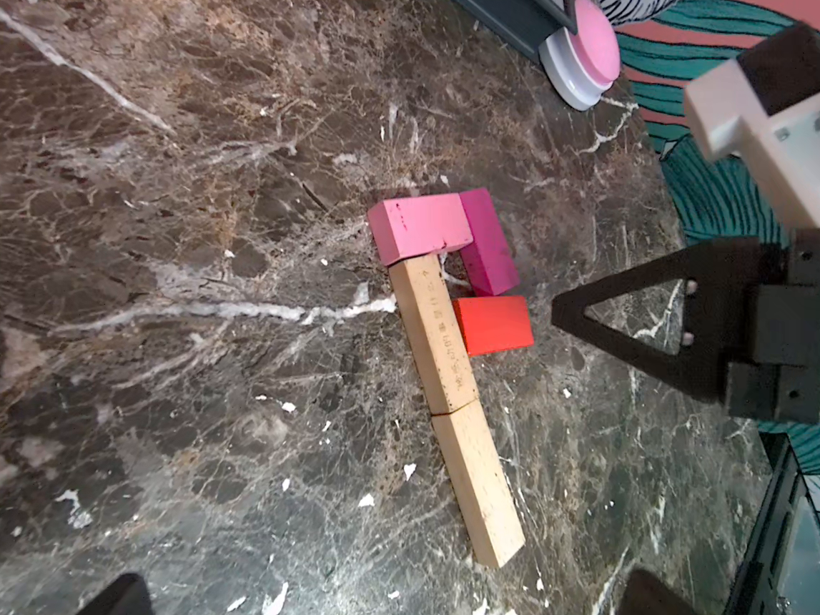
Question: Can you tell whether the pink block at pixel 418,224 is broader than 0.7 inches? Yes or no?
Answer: Yes

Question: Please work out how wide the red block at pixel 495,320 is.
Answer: 1.2 inches

